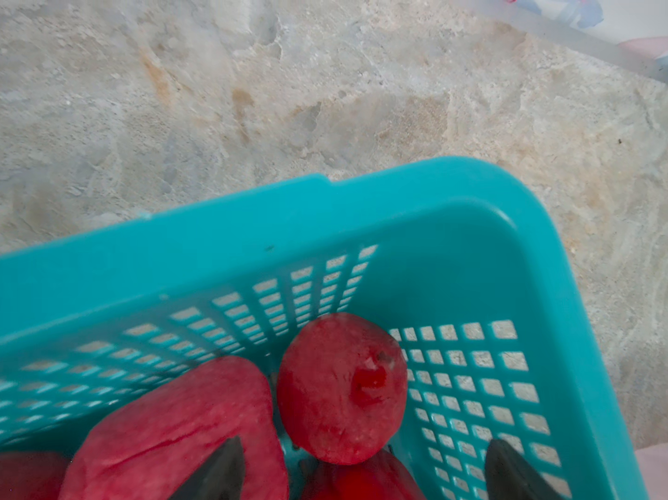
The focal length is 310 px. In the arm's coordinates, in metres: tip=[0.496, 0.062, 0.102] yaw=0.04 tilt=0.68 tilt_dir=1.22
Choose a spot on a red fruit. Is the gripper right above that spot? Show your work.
Red fruit: pixel (342, 370)
Going straight down, the gripper lands at: (351, 428)
Gap right in the picture ≈ -0.004 m
Gap up in the picture ≈ 0.021 m
Picture right, in the arm's axes = (cos(yaw), sin(yaw)) = (cos(0.04), sin(0.04)) = (0.999, 0.040)
Picture up, in the arm's axes = (-sin(yaw), cos(yaw)) = (-0.040, 0.999)
Move = gap right × picture right + gap up × picture up = -0.004 × (0.999, 0.040) + 0.021 × (-0.040, 0.999) = (-0.005, 0.021) m
New position = tip + move = (0.496, 0.062) + (-0.005, 0.021) = (0.491, 0.083) m
Length of the move = √((-0.005)² + 0.021²) = 0.022 m
Lined up (within 0.02 m)? 0.022 ≥ 0.02, so no
